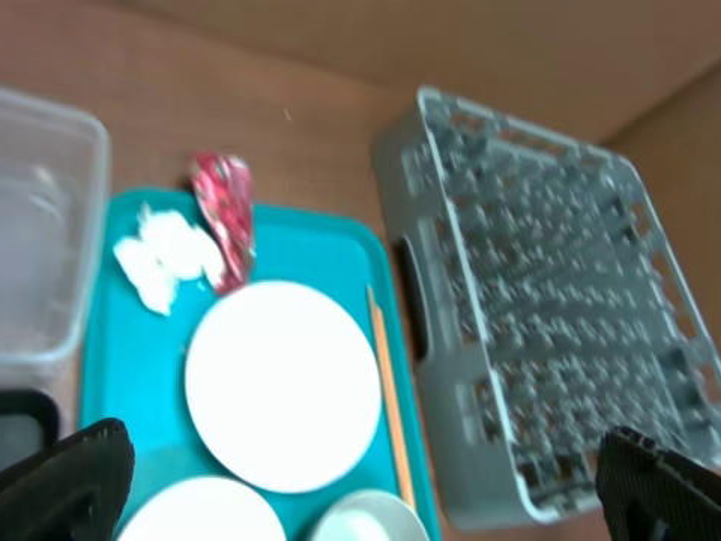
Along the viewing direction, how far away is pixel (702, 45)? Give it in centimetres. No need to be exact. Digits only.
78

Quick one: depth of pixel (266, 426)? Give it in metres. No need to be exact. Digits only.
0.43

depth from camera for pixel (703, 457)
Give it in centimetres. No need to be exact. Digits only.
67

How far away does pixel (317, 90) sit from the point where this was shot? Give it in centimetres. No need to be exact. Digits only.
65

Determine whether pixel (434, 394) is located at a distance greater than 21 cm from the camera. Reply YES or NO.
YES

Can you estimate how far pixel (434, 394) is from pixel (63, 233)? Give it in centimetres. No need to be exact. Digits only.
38

